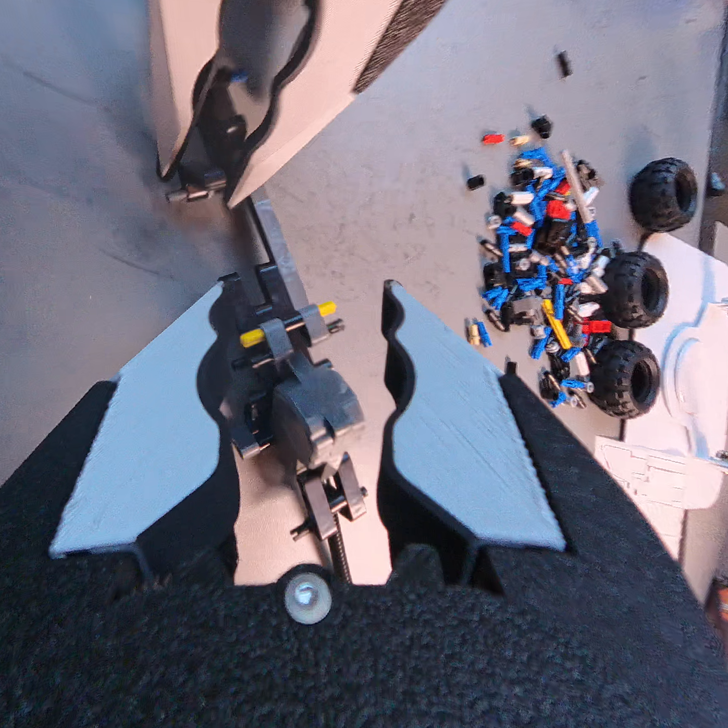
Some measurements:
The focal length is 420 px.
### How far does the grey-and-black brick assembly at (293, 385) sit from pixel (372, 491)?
In the real scene, pixel (372, 491) and the grey-and-black brick assembly at (293, 385) are separated by 102 mm, point to point.

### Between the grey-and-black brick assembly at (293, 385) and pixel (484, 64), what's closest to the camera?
From the camera's viewpoint, the closer of the grey-and-black brick assembly at (293, 385) and pixel (484, 64) is the grey-and-black brick assembly at (293, 385).

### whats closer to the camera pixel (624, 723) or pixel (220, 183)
In the comparison between pixel (624, 723) and pixel (220, 183), the closer to the camera is pixel (624, 723).

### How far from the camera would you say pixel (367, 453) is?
The z-distance from the camera to pixel (367, 453) is 228 mm.

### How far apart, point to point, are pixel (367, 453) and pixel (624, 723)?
The straight-line distance between pixel (367, 453) and pixel (624, 723) is 181 mm.

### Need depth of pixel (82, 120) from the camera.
Judging by eye, pixel (82, 120) is 140 mm from the camera.

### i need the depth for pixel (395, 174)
The camera's distance to pixel (395, 174) comes out to 224 mm.

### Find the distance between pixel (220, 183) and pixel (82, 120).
The real-world distance between pixel (220, 183) and pixel (82, 120) is approximately 56 mm.

